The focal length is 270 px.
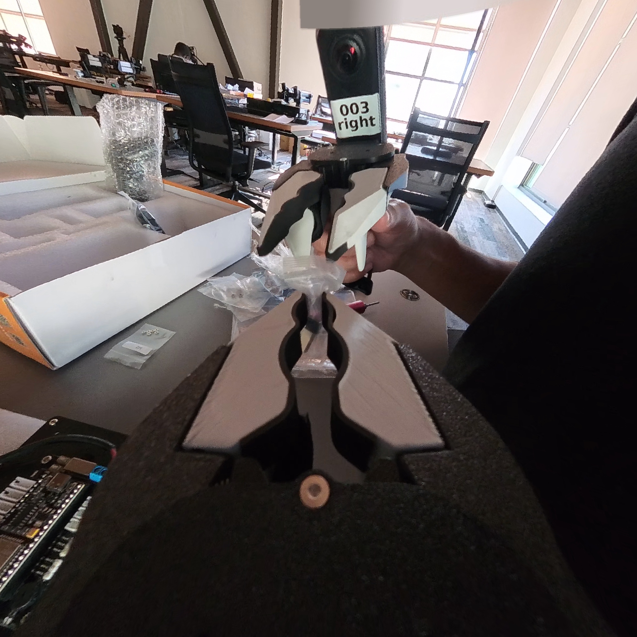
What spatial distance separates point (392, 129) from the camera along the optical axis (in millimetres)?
4953

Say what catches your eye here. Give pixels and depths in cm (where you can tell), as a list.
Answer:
- grey worktop (86, 389): 25.2 cm
- clear plastic bag (303, 275)
- floor (482, 224): 350.7 cm

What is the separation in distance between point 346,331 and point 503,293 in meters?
0.21

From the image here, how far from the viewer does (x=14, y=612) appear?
0.424 feet

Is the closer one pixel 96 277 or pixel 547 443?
pixel 547 443

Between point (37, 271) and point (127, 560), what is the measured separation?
38.9cm

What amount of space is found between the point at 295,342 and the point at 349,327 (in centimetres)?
2.1

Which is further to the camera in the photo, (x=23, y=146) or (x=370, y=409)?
(x=23, y=146)

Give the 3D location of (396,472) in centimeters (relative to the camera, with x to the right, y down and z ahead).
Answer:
(1.7, 3.4, 5.8)

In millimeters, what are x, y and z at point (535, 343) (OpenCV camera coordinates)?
(156, 18, 193)

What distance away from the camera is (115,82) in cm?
265.0

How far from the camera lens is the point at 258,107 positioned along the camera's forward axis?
2.41 m

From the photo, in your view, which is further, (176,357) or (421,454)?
(176,357)

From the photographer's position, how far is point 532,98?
13.723 ft

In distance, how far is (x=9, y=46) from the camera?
4666 millimetres

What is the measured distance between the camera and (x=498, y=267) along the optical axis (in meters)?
0.31

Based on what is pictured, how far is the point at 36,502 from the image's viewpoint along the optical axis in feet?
0.50

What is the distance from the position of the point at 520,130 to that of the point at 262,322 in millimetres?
6002
